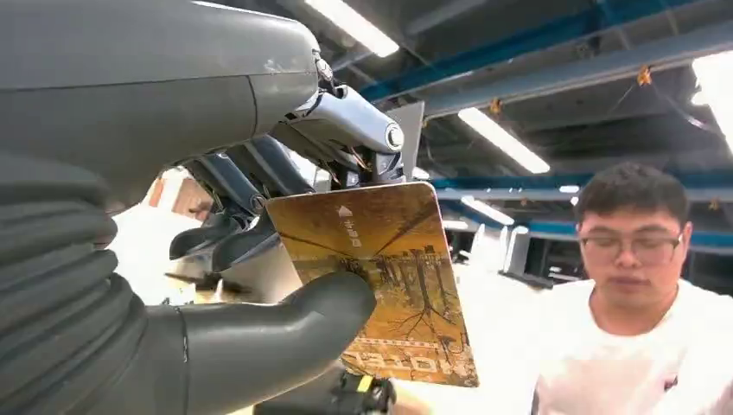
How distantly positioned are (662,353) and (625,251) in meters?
0.163

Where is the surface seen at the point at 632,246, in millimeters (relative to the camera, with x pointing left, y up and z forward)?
(-376, -55, 529)

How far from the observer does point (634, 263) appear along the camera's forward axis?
0.528 meters

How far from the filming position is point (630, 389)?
555mm

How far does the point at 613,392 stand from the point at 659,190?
31.7cm

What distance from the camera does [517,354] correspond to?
0.506 metres

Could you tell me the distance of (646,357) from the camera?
54.9cm

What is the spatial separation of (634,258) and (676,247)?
0.059 meters

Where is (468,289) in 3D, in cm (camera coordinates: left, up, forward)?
(-12.5, -10.4, 47.8)

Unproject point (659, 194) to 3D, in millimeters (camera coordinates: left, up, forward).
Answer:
(-406, 20, 517)

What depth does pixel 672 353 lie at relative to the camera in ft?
1.751

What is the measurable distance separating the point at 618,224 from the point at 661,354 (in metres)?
0.204

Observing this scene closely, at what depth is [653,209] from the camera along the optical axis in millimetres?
515

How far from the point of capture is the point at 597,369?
58.6cm

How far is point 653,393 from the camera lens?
53.5 cm

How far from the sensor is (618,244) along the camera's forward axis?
538 millimetres
